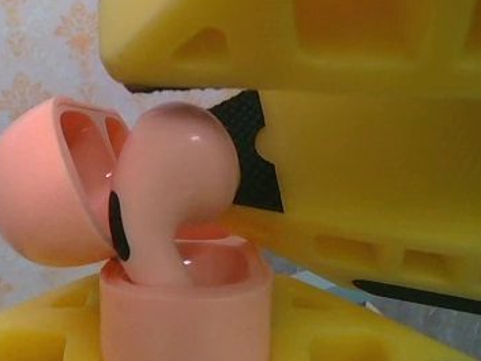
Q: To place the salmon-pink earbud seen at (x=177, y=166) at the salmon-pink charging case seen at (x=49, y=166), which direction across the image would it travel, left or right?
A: left
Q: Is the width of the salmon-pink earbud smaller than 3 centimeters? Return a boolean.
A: true
